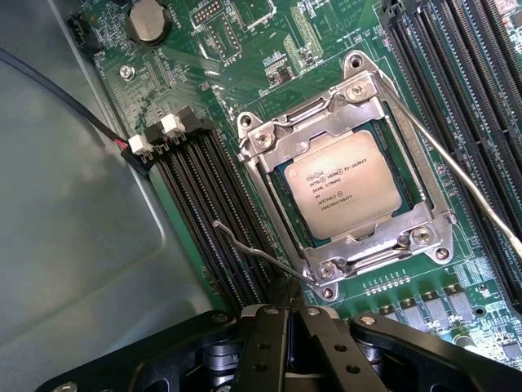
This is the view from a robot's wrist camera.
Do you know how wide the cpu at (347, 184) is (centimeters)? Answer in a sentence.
The physical width of the cpu at (347, 184) comes out to 4.3 centimetres.
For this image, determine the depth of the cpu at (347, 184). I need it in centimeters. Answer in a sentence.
The camera's distance to the cpu at (347, 184) comes out to 14.3 centimetres.
